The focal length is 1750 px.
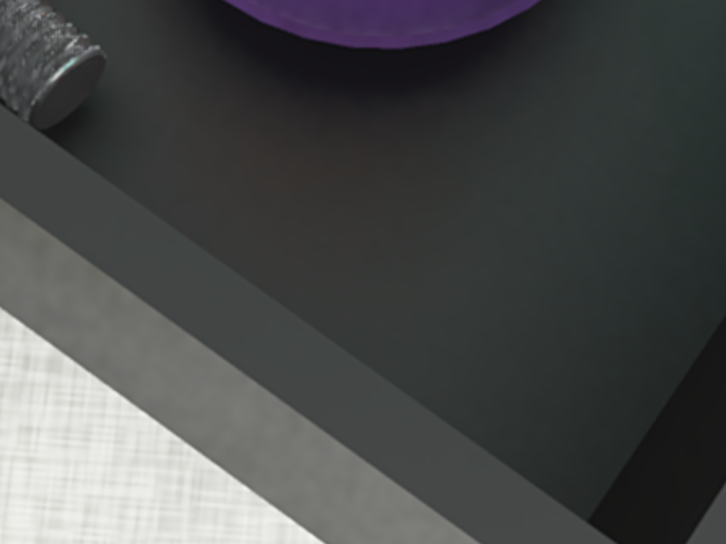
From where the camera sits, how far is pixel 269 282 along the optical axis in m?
0.435

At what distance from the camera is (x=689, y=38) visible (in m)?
0.455

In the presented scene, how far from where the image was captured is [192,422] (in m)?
0.373

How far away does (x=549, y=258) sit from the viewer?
1.442ft

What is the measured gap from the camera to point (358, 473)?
274mm

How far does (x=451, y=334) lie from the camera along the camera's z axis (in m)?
0.434

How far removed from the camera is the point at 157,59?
0.448m
